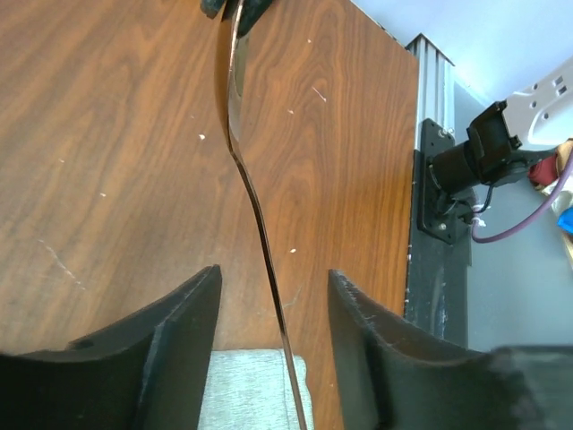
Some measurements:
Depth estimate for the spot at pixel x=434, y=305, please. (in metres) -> 0.434 m
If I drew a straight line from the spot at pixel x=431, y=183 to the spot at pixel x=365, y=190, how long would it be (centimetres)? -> 12.3 cm
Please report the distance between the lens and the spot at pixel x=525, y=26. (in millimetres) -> 583 mm
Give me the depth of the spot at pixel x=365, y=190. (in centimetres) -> 43.6 cm
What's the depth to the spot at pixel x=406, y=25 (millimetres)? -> 623 mm
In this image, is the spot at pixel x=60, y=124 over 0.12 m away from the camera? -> Yes
